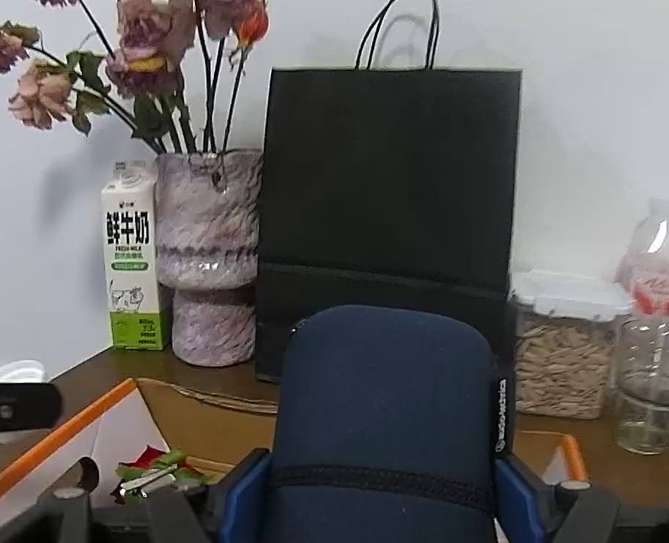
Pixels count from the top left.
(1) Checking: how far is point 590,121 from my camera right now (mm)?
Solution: Roughly 531 mm from the viewpoint.
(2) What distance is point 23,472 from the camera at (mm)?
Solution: It's roughly 281 mm from the lens.
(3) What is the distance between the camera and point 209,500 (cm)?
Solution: That's 9.6 cm.
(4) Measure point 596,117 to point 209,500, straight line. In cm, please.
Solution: Best guess: 57.0 cm.
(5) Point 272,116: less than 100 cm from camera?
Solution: Yes
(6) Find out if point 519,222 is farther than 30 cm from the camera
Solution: Yes
